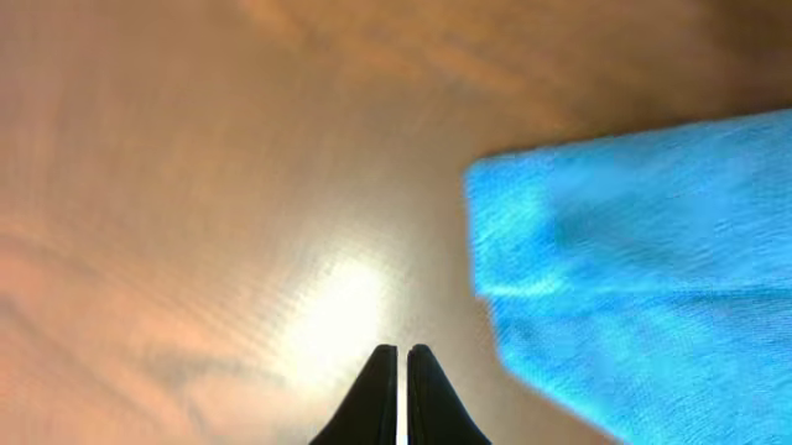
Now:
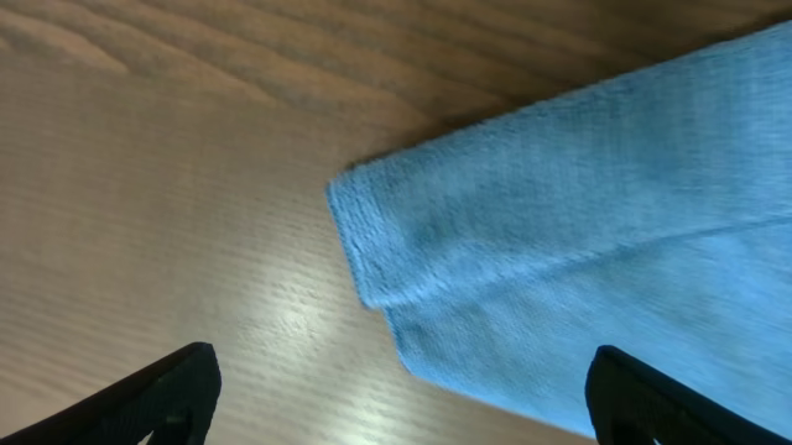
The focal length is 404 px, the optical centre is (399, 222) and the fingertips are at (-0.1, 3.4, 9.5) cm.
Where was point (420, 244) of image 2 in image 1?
[546, 240]
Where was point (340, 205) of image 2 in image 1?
[474, 189]
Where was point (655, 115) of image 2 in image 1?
out of view
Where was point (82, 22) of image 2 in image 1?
out of view
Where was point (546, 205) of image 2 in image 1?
[685, 227]
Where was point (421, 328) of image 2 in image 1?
[526, 324]
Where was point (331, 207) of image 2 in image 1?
[464, 188]
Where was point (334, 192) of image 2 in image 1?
[470, 176]
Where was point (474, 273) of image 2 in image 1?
[595, 279]
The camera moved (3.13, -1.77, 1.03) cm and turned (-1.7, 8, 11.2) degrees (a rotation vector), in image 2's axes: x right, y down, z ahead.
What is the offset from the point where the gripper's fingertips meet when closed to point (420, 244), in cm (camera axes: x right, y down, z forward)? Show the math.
Match in image 1: (546, 240)
Lens distortion: small
With the camera's turn undone = (546, 240) rotated by (1.7, -8, -11.2) degrees = (485, 205)
Disparity in x = 485 − 420 = 65 px
Pixels from centre = 485 − 399 = 86 px
Depth = (focal length × move right − pixels from centre × move ahead) / disparity = (404 × 3.13 − 86 × 1.03) / 65 = (1264.52 − 88.58) / 65 = 1175.94 / 65 = 18.1 cm
Right of the camera = (x − centre x) × depth / focal length = (420 − 399) × 18.1 / 404 = 0.9 cm
Down from the camera = (y − centre y) × depth / focal length = (244 − 222) × 18.1 / 404 = 1.0 cm
From the fingertips = (right, down, depth) − fingertips = (0.9, 1.0, 18.1) − (-0.1, 3.4, 9.5) = (1.0, -2.4, 8.6) cm
Is that point where the fingertips would close? no
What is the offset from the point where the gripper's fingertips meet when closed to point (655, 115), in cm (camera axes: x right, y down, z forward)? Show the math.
Match in image 1: out of view, so can't triangulate
Depth by eye ≈ 16.4 cm
Right of the camera = (x − centre x) × depth / focal length = (655 − 399) × 16.4 / 404 = 10.4 cm
Down from the camera = (y − centre y) × depth / focal length = (115 − 222) × 16.4 / 404 = -4.3 cm
From the fingertips = (right, down, depth) − fingertips = (10.4, -4.3, 16.4) − (-0.1, 3.4, 9.5) = (10.5, -7.7, 6.9) cm
Is that point where the fingertips would close? no
